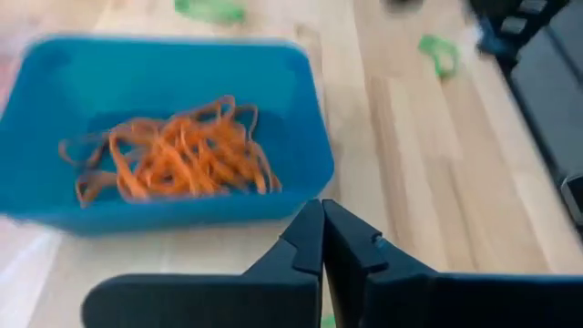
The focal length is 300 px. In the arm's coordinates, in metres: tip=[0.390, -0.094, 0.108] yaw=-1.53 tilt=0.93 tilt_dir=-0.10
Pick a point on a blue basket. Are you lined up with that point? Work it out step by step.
Blue basket: at (96, 81)
Where the gripper would land if lowered vertically: (279, 282)
Offset right in the image ≈ -0.149 m
Offset up in the image ≈ 0.131 m
Image right, in the arm's axes = (cos(yaw), sin(yaw)) = (cos(-1.53), sin(-1.53)) = (0.041, -0.999)
Image up, in the arm's axes = (-sin(yaw), cos(yaw)) = (0.999, 0.041)
Move = offset right × image right + offset up × image up = -0.149 × (0.041, -0.999) + 0.131 × (0.999, 0.041) = (0.125, 0.154) m
New position = tip + move = (0.390, -0.094) + (0.125, 0.154) = (0.515, 0.060) m
Distance to move = √(0.125² + 0.154²) = 0.198 m
Lined up (within 0.02 m)? 0.198 ≥ 0.02, so no
